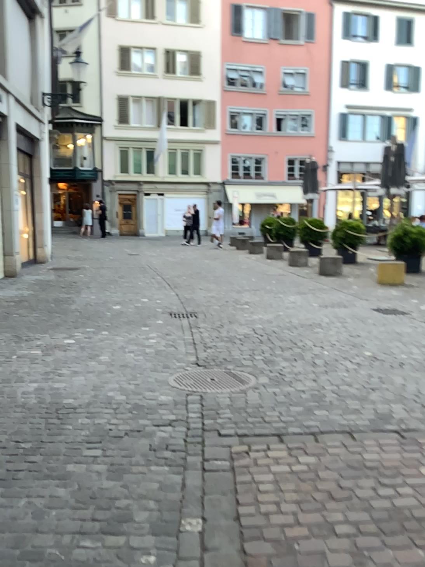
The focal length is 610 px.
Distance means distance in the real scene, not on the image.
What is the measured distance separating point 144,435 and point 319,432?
1.03 meters

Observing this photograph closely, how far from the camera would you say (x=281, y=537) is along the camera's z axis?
2.41 m

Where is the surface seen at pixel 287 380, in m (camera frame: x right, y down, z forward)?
(0.58, 0.76, 4.72)

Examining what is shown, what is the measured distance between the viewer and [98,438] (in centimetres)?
351

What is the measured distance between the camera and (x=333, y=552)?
230 centimetres

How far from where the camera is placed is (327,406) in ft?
13.4

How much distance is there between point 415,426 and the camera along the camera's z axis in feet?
12.0

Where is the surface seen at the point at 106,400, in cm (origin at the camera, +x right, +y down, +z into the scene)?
(-74, 82, 423)

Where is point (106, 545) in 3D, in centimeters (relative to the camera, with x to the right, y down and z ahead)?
(-41, 102, 235)

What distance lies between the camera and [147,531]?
2465 millimetres

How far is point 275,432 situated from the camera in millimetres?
3611

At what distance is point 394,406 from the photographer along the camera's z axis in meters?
4.06

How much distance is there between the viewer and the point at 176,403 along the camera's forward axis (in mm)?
4188
